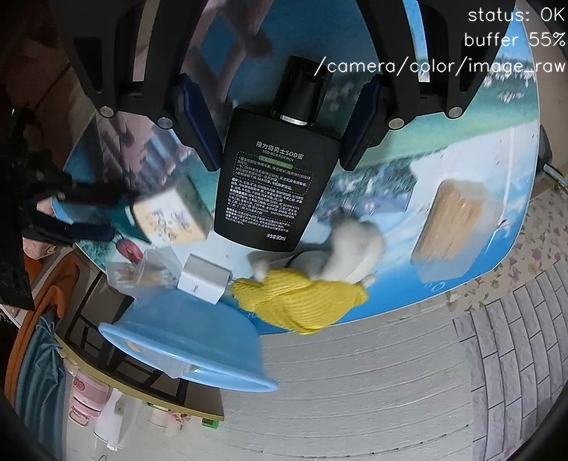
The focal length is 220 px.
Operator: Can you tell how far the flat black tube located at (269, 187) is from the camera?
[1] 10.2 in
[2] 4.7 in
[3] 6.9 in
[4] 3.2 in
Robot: [2]
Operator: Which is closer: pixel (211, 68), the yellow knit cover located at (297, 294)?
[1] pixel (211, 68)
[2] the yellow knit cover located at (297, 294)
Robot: [1]
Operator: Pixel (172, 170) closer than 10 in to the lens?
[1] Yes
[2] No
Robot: [1]
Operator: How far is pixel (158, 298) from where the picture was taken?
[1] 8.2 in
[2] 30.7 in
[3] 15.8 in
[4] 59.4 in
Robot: [1]
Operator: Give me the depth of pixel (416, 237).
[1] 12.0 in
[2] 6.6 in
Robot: [2]
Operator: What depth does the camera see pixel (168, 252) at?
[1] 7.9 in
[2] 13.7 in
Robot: [1]
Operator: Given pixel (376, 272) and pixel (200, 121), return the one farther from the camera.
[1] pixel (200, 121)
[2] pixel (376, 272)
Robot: [2]
